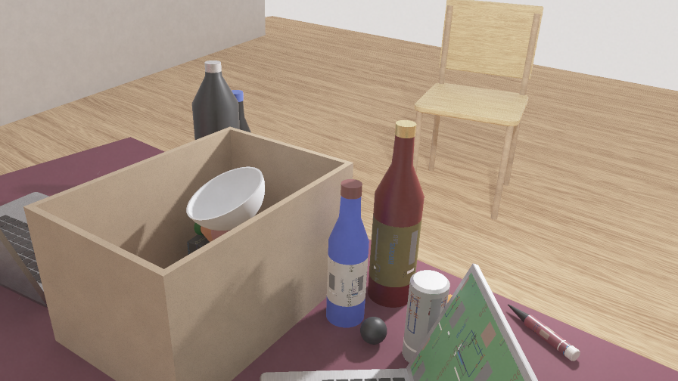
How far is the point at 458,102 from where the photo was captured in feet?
8.077

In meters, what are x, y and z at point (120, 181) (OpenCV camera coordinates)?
(-0.320, -0.014, 0.830)

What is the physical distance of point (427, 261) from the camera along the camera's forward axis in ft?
7.109

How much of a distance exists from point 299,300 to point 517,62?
204.4 cm

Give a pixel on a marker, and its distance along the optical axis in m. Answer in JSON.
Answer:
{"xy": [548, 335], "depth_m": 0.846}

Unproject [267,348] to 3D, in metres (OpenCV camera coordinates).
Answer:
(-0.104, 0.230, 0.821)

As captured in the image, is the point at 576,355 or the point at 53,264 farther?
the point at 576,355

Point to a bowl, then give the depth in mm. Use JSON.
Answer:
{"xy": [228, 198], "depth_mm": 915}

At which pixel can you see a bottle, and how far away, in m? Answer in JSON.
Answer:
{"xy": [396, 224], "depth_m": 0.849}

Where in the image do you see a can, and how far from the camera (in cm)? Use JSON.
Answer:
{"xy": [423, 308], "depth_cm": 75.0}

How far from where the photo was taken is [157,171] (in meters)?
0.884

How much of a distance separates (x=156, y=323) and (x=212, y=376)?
0.127 m

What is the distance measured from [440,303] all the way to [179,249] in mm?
469

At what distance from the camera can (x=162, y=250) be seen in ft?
3.086

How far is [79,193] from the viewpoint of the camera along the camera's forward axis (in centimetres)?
77.8

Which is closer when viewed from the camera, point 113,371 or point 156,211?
point 113,371

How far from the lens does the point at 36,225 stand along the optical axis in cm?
72.3

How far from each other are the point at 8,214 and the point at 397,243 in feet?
2.576

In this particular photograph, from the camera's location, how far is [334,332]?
858 millimetres

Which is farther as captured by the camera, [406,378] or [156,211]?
[156,211]

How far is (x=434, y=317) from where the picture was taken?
0.755m
